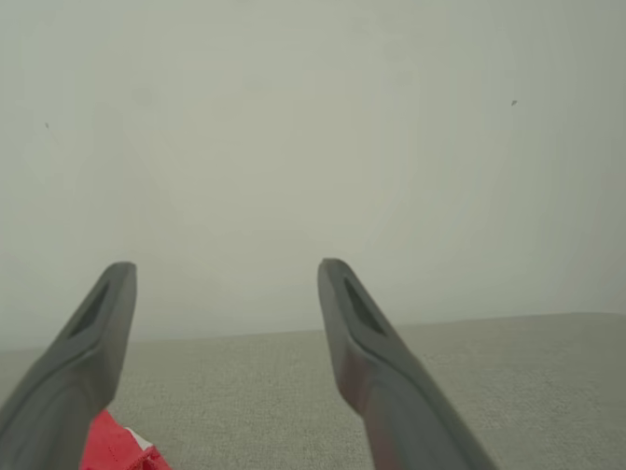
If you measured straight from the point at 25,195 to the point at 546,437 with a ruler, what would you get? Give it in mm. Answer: 645 mm.
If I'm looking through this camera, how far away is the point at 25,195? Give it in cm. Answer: 58.7 cm.
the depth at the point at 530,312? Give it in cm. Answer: 65.8 cm.
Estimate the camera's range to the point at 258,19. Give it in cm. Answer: 55.1 cm.
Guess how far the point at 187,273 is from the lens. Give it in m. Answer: 0.627 m.
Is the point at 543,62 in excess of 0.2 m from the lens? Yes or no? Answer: Yes.
